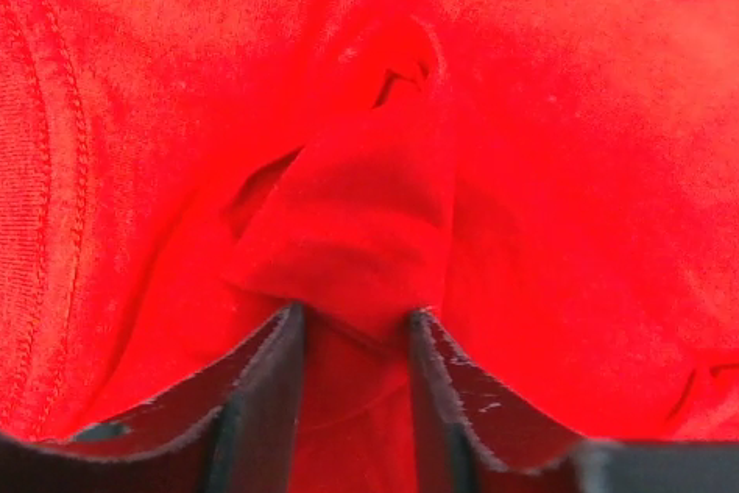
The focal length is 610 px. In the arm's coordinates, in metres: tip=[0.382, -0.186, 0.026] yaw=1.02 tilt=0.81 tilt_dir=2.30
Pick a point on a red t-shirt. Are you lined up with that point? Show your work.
Red t-shirt: pixel (353, 208)
Where the gripper would land if lowered vertically: (355, 324)
Error right in the image ≈ -0.002 m
Error up in the image ≈ 0.028 m
Image right, in the arm's axes = (cos(yaw), sin(yaw)) = (cos(1.02), sin(1.02)) = (0.523, 0.852)
Image up, in the arm's axes = (-sin(yaw), cos(yaw)) = (-0.852, 0.523)
Move = error right × image right + error up × image up = -0.002 × (0.523, 0.852) + 0.028 × (-0.852, 0.523) = (-0.025, 0.013) m
Goal = tip + move = (0.382, -0.186) + (-0.025, 0.013) = (0.357, -0.173) m
Length of the move = √((-0.025)² + 0.013²) = 0.028 m
Lined up (within 0.02 m)? 0.028 ≥ 0.02, so no
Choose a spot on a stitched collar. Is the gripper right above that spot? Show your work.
Stitched collar: pixel (47, 108)
Where the gripper would land if lowered vertically: (355, 324)
Error right in the image ≈ -0.069 m
Error up in the image ≈ 0.051 m
Image right, in the arm's axes = (cos(yaw), sin(yaw)) = (cos(1.02), sin(1.02)) = (0.523, 0.852)
Image up, in the arm's axes = (-sin(yaw), cos(yaw)) = (-0.852, 0.523)
Move = error right × image right + error up × image up = -0.069 × (0.523, 0.852) + 0.051 × (-0.852, 0.523) = (-0.080, -0.032) m
Goal = tip + move = (0.382, -0.186) + (-0.080, -0.032) = (0.302, -0.218) m
Length of the move = √((-0.080)² + (-0.032)²) = 0.086 m
Lined up (within 0.02 m)? 0.086 ≥ 0.02, so no
